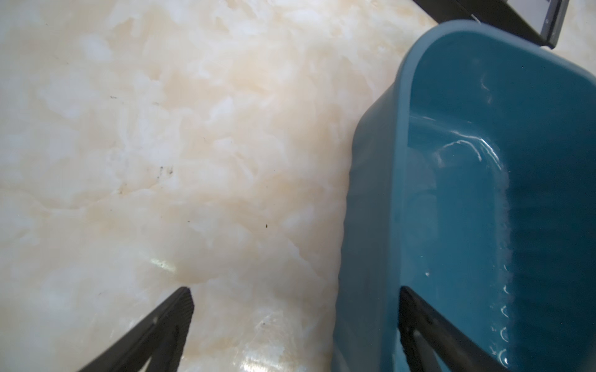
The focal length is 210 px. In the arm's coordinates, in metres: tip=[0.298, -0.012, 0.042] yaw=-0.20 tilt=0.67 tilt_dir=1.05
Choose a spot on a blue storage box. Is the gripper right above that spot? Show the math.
Blue storage box: at (470, 222)
Going straight down, the gripper lands at: (282, 279)
Error right in the image: about 0.147 m
Error up in the image: about 0.030 m
Image right, in the arm's axes = (cos(yaw), sin(yaw)) = (cos(-0.20), sin(-0.20)) = (0.980, -0.199)
Image up, in the arm's axes = (-sin(yaw), cos(yaw)) = (0.199, 0.980)
Move = error right * image right + error up * image up = 0.147 * (0.980, -0.199) + 0.030 * (0.199, 0.980) = (0.150, 0.000) m
Goal = tip + move = (0.298, -0.012) + (0.150, 0.000) = (0.448, -0.012) m
Length of the move = sqrt(0.150^2 + 0.000^2) = 0.150 m
Lined up (within 0.02 m)? 0.150 >= 0.02, so no
